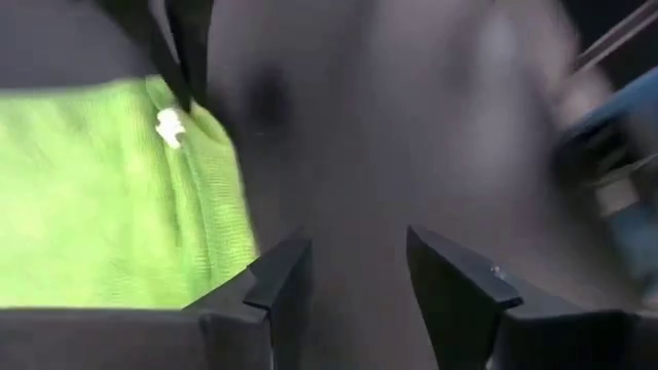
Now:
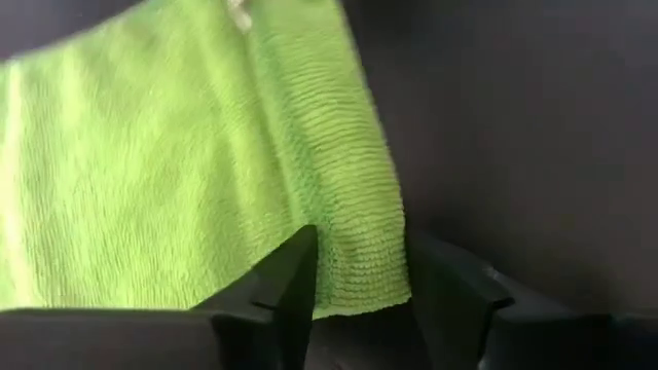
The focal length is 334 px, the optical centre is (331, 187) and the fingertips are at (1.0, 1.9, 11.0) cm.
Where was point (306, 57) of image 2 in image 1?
[217, 173]
